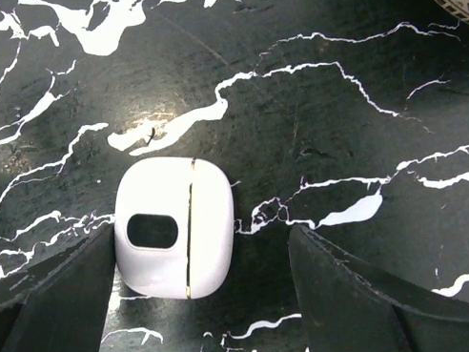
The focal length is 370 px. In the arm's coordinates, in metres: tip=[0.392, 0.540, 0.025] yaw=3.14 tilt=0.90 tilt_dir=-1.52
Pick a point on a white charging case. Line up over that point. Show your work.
White charging case: at (173, 201)
Where the gripper would land: (199, 231)
Offset right in the image ~ -0.007 m
Offset up in the image ~ 0.012 m
Image right, in the arm's axes = (cos(yaw), sin(yaw)) = (cos(3.14), sin(3.14)) = (-1.000, 0.002)
Image up, in the arm's axes = (-sin(yaw), cos(yaw)) = (-0.002, -1.000)
Move = offset right * image right + offset up * image up = -0.007 * (-1.000, 0.002) + 0.012 * (-0.002, -1.000) = (0.007, -0.012) m
Goal = tip + move = (0.392, 0.540) + (0.007, -0.012) = (0.399, 0.528) m
Distance to move = sqrt(0.007**2 + (-0.012)**2) = 0.014 m
Lined up already (within 0.02 m)? 0.014 < 0.02, so yes
